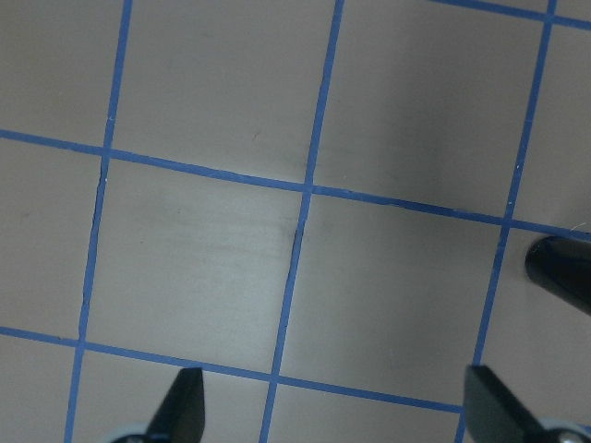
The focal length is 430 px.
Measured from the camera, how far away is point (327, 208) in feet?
1.679

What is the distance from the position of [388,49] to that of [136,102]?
0.989 feet

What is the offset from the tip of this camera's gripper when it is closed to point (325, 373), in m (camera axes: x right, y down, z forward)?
(0.020, 0.131, 0.368)

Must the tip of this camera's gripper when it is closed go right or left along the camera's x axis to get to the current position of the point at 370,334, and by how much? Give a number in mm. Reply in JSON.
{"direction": "right", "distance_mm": 75}

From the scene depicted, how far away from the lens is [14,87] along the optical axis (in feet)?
1.646

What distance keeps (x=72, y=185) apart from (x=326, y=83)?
32.6 centimetres

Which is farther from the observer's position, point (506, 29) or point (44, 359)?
point (44, 359)

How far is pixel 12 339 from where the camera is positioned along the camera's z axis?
52.7 cm

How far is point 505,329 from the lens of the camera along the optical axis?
0.523 metres

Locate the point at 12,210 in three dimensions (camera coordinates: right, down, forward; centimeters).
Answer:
(-34.7, -1.2, 51.4)

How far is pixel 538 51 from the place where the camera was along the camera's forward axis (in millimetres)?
495

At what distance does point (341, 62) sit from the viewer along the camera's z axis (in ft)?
1.632

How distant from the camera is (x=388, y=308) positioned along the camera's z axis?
522mm

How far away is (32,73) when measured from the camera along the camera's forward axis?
1.641 feet

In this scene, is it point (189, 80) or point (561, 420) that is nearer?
point (189, 80)

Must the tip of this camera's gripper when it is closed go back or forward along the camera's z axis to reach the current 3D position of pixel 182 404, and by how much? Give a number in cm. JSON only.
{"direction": "back", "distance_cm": 3.9}

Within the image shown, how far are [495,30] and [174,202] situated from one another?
1.400 ft

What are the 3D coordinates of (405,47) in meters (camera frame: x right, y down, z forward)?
(0.123, -0.201, 0.496)

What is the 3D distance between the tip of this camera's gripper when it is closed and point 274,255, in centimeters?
35.9

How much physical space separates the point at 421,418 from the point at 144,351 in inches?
13.96

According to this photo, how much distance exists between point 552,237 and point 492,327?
129mm

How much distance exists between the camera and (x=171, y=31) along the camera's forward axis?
495mm

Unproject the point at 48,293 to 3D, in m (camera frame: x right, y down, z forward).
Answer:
(-0.308, 0.089, 0.522)

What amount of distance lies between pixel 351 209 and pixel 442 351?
0.683 ft
